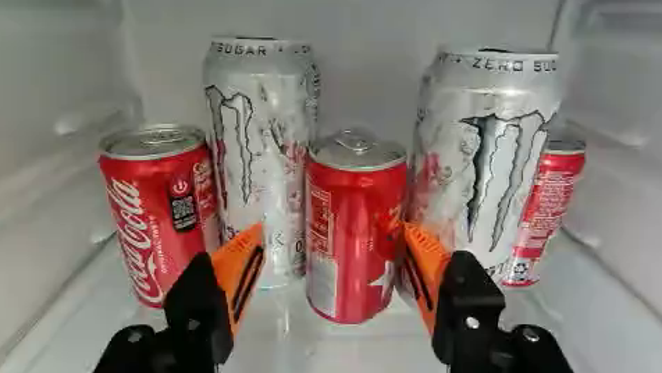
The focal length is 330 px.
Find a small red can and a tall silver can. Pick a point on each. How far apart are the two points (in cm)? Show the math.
Small red can: at (562, 159), depth ≈ 18.4 cm
Tall silver can: at (488, 100), depth ≈ 14.1 cm
Offset across the image ≈ 6.6 cm
Depth offset = 18.4 − 14.1 = 4.3 cm
Distance = √(offset across the image² + depth offset²) = √(6.6² + 4.3²) = 7.9 cm
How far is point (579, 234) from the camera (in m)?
0.275
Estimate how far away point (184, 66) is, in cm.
28.2
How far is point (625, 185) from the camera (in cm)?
23.4
